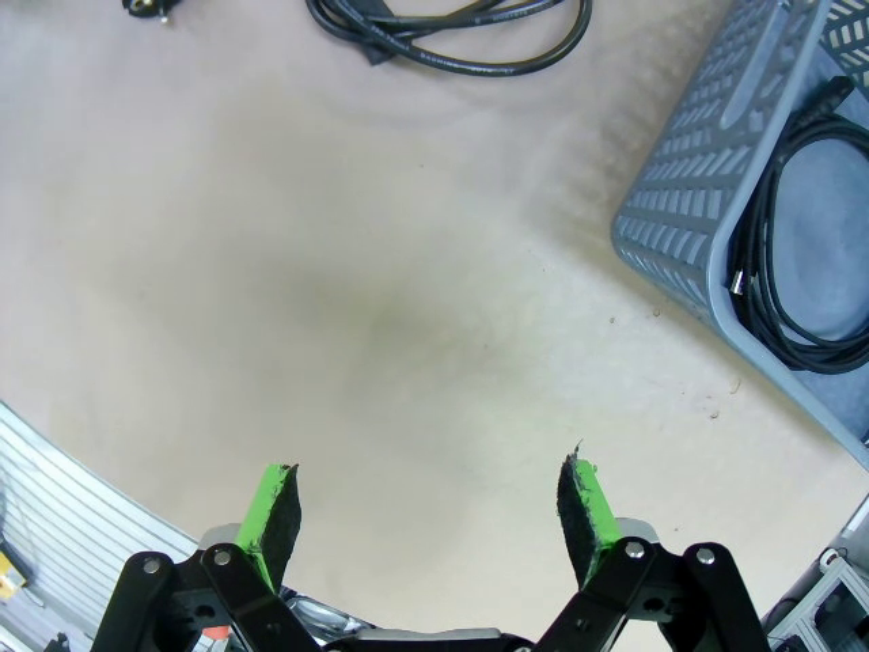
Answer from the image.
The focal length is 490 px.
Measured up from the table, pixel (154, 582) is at 7.6 inches.
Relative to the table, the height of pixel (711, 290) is 5.0 inches.
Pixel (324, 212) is 0.0 inches above the table.
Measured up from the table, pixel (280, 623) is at 7.8 inches.
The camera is 9.8 inches above the table.
